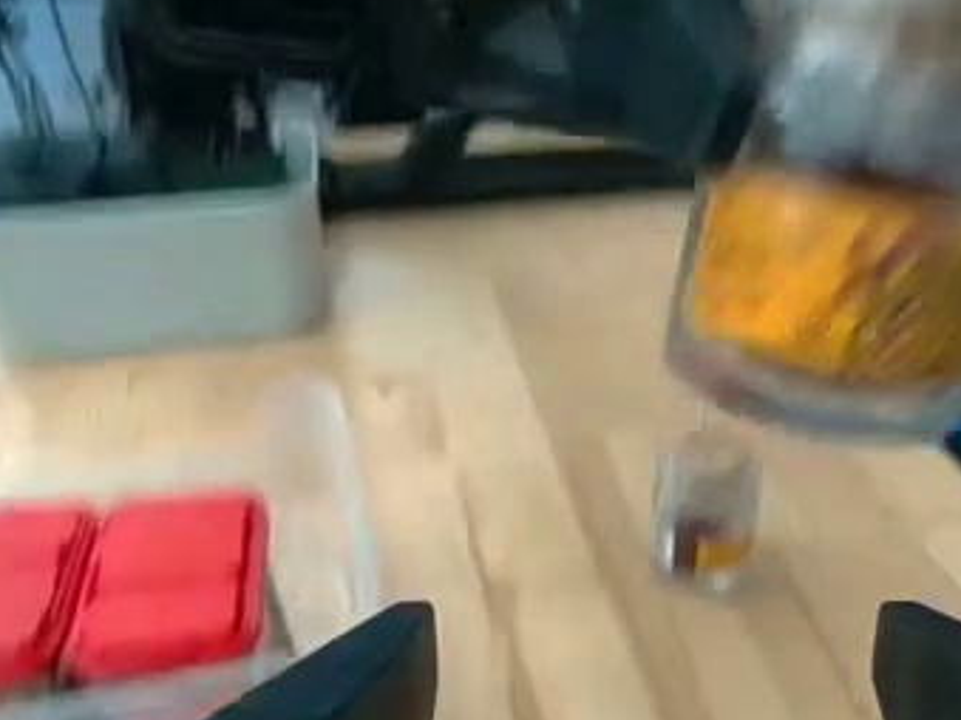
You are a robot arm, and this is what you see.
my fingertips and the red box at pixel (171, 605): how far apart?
Approx. 17.1 centimetres
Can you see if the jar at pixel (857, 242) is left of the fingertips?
No
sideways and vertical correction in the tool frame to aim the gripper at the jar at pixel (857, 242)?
2.3 centimetres right; 4.7 centimetres up
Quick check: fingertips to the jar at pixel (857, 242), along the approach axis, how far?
Approx. 1.3 centimetres
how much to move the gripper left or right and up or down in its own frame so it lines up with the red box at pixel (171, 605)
11.3 centimetres left; 5.2 centimetres down
